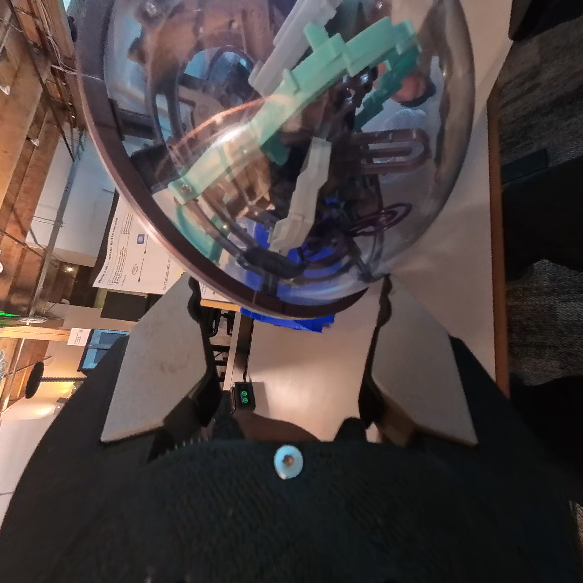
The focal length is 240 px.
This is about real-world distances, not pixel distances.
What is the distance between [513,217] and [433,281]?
0.924 ft

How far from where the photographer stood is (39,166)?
4.974 meters

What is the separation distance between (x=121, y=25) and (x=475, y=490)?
0.156m

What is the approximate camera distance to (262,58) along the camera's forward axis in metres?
0.081

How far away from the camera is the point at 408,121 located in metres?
0.097

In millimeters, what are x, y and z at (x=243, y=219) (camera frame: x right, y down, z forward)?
(-17, -26, 88)

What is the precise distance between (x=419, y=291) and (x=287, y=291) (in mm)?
266

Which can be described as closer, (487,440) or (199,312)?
(487,440)

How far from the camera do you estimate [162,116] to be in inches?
3.21

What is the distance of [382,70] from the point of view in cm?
8.5

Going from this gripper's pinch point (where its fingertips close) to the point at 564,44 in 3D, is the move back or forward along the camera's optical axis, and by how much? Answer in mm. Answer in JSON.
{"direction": "forward", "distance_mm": 684}

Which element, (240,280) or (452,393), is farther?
(240,280)

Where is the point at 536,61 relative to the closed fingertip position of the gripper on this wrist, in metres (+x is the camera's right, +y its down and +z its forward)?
(0.898, -0.829, 0.745)

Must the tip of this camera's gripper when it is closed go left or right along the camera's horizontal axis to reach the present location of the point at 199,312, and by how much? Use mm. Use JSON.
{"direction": "left", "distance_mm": 41}

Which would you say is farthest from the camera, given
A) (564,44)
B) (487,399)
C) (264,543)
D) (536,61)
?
(536,61)

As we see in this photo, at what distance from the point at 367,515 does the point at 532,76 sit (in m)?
1.474

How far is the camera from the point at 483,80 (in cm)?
12.3

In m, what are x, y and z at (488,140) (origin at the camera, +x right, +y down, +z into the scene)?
(0.223, -0.171, 0.277)

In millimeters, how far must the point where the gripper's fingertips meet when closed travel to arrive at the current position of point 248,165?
77

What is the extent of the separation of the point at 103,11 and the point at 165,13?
18 mm

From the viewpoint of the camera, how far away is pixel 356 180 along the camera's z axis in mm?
97

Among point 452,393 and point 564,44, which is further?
point 564,44

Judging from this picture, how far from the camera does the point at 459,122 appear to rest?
4.22 inches

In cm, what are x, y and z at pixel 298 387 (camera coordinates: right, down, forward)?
(1.5, 19.0, 48.2)

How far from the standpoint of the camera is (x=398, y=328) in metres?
0.089

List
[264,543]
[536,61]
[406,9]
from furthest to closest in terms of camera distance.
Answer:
1. [536,61]
2. [406,9]
3. [264,543]

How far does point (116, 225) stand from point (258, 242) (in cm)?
73.9
